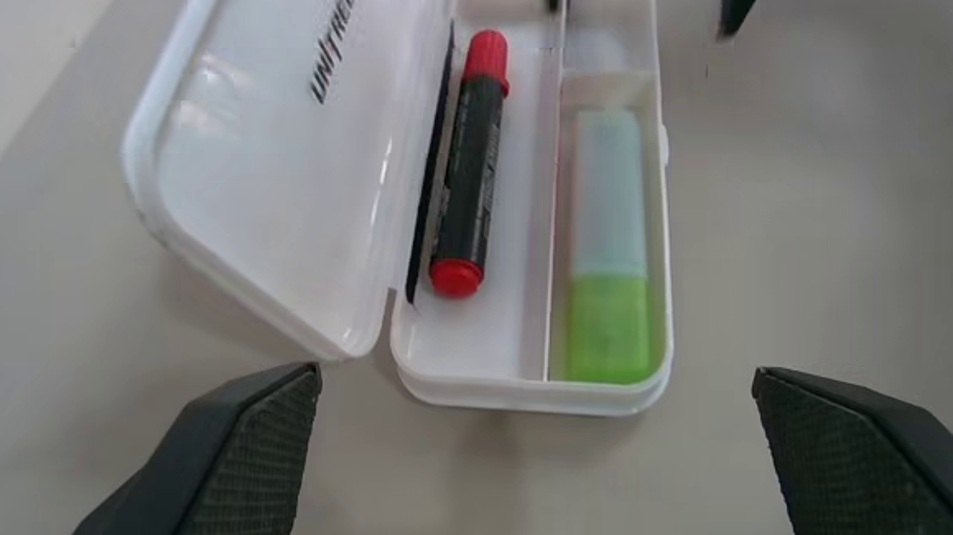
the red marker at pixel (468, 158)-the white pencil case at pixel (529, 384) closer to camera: The white pencil case.
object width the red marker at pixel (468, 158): 2 cm.
